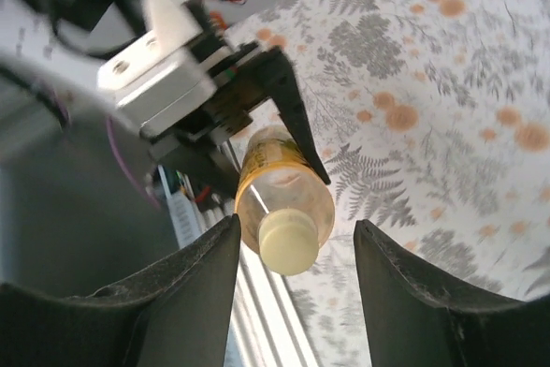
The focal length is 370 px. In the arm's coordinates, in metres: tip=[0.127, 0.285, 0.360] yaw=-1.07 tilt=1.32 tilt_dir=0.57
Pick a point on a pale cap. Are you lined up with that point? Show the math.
Pale cap: at (287, 241)
Going straight down, the gripper lands at: (316, 247)
Gap right in the picture ≈ -0.012 m
Gap up in the picture ≈ 0.002 m
Picture right, in the arm's axes = (cos(yaw), sin(yaw)) = (cos(-1.07), sin(-1.07)) = (0.480, -0.877)
Picture up, in the arm's axes = (-sin(yaw), cos(yaw)) = (0.877, 0.480)
Move = gap right × picture right + gap up × picture up = -0.012 × (0.480, -0.877) + 0.002 × (0.877, 0.480) = (-0.004, 0.011) m
Target = tip + move = (0.127, 0.285) + (-0.004, 0.011) = (0.123, 0.296) m
Distance to move = √((-0.004)² + 0.011²) = 0.012 m
Lined up (within 0.02 m)? 0.012 < 0.02, so yes
